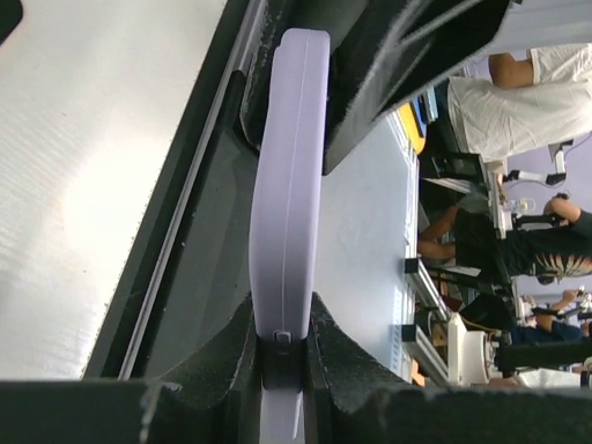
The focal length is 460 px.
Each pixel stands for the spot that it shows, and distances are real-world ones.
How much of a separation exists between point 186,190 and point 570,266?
133.35 inches

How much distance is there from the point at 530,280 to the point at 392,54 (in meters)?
4.04

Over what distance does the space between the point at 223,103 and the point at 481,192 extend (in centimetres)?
317.7

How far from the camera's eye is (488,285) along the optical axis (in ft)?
11.45

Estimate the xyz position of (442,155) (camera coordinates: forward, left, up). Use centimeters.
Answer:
(199.3, -63.2, 28.6)

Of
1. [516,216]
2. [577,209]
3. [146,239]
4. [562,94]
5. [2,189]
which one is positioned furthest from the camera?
[516,216]

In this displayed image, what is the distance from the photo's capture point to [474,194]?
332.3 centimetres

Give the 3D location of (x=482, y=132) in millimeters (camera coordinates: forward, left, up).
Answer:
(1937, -783, 374)

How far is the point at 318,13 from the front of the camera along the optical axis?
0.411 ft

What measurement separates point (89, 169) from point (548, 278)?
364.6cm

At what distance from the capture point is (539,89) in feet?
6.06

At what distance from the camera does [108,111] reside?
0.27 metres

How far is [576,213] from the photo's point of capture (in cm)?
299.7

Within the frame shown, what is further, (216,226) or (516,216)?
(516,216)

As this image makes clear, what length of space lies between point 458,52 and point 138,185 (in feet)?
0.67

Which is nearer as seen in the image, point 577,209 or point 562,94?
point 562,94

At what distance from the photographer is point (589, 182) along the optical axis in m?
3.83

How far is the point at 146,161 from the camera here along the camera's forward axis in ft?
0.96

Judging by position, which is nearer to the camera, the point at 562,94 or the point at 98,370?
the point at 98,370

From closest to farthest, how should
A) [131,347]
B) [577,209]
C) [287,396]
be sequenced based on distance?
1. [287,396]
2. [131,347]
3. [577,209]

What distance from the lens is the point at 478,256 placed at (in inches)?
133.78

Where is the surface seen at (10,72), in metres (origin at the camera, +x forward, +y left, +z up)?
(0.221, 0.139, 0.073)

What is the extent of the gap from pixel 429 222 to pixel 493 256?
604 millimetres
